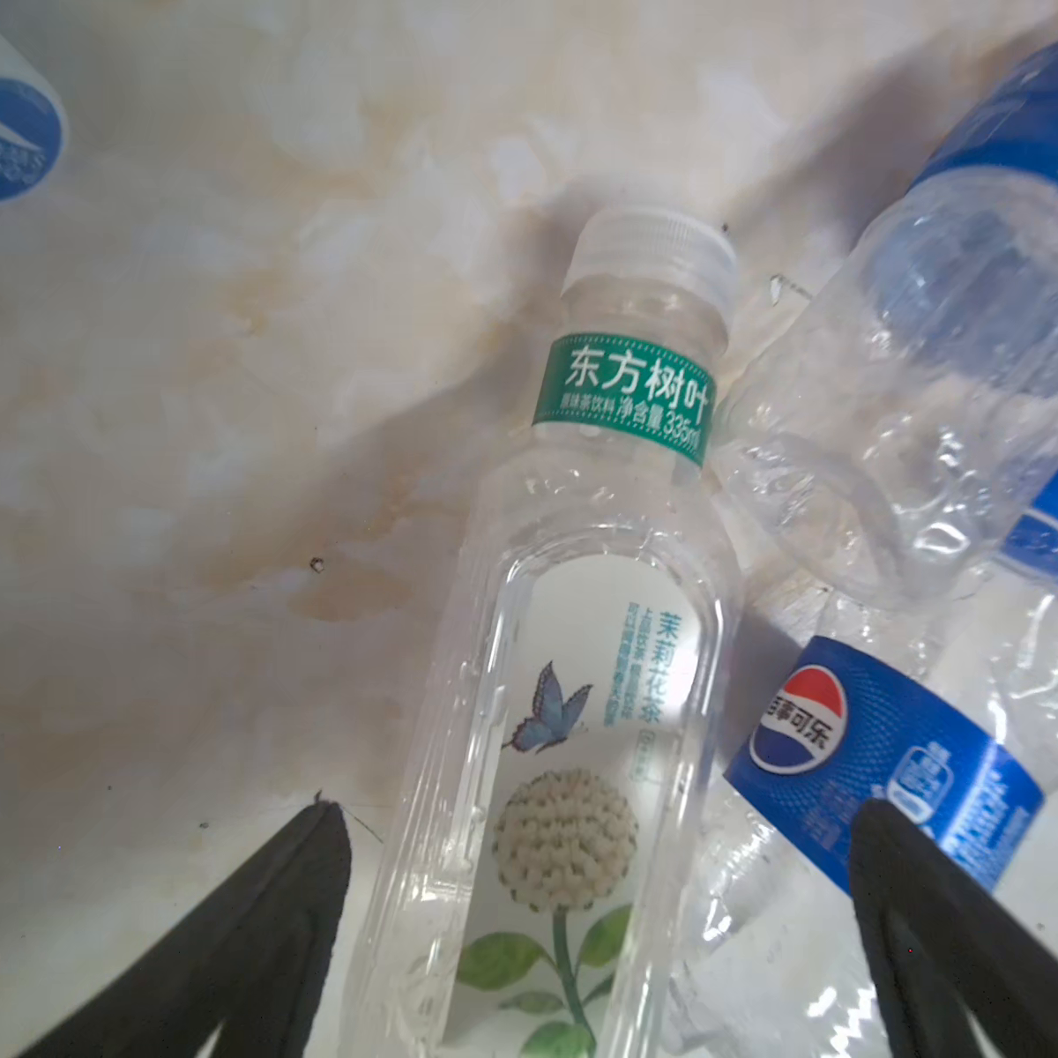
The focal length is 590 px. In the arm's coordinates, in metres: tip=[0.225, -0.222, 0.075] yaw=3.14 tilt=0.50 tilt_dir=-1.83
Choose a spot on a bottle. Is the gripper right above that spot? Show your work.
Bottle: pixel (521, 920)
Spot straight below the gripper: (583, 829)
Gap right in the image ≈ -0.011 m
Gap up in the image ≈ -0.012 m
Image right, in the arm's axes = (cos(yaw), sin(yaw)) = (cos(3.14), sin(3.14)) = (-1.000, 0.002)
Image up, in the arm's axes = (-sin(yaw), cos(yaw)) = (-0.002, -1.000)
Move = gap right × image right + gap up × image up = -0.011 × (-1.000, 0.002) + (-0.012) × (-0.002, -1.000) = (0.011, 0.012) m
New position = tip + move = (0.225, -0.222) + (0.011, 0.012) = (0.236, -0.210) m
Length of the move = √(0.011² + 0.012²) = 0.016 m
Lined up (within 0.02 m)? 0.016 < 0.02, so yes
